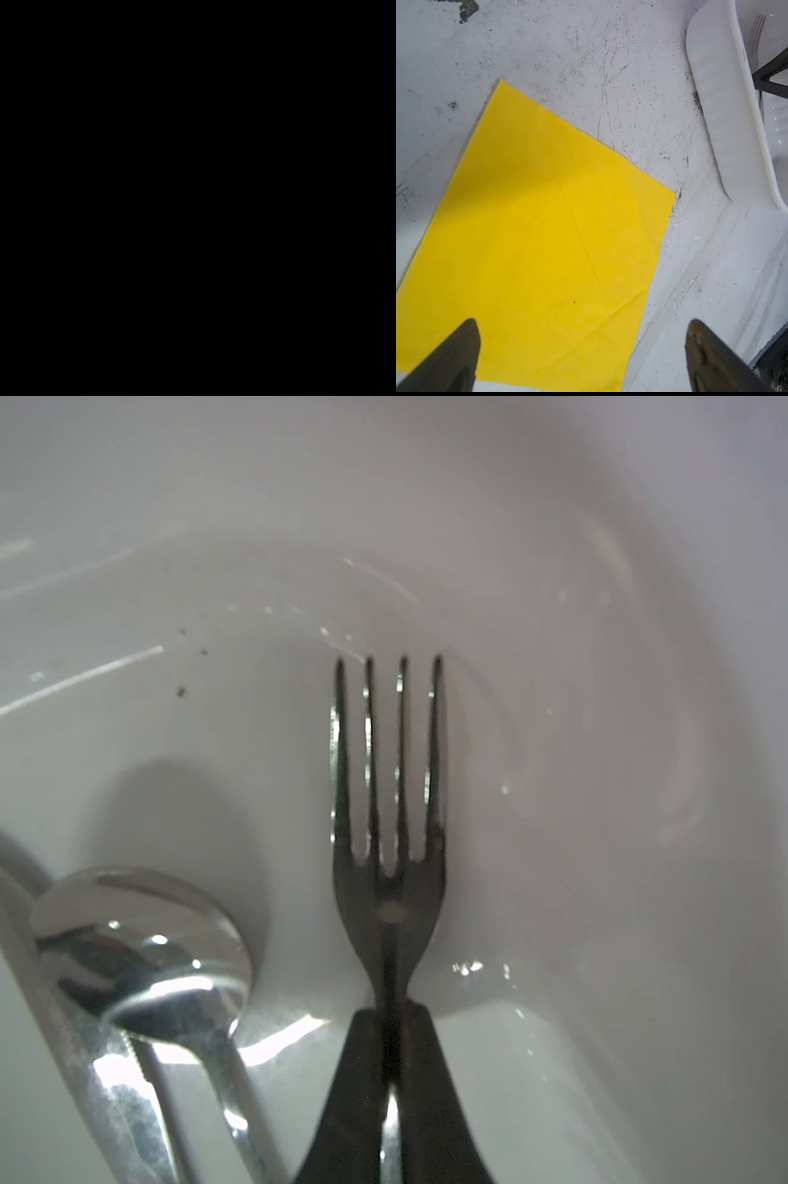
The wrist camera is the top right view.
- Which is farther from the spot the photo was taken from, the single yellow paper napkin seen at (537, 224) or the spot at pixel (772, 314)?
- the spot at pixel (772, 314)
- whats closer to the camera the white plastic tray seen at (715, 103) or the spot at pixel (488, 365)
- the spot at pixel (488, 365)
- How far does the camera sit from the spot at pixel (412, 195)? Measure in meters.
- 0.164 meters
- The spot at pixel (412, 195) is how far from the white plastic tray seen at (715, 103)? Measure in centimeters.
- 29.8 centimeters
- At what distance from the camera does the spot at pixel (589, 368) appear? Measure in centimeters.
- 22.4 centimeters
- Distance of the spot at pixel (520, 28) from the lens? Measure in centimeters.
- 19.8 centimeters
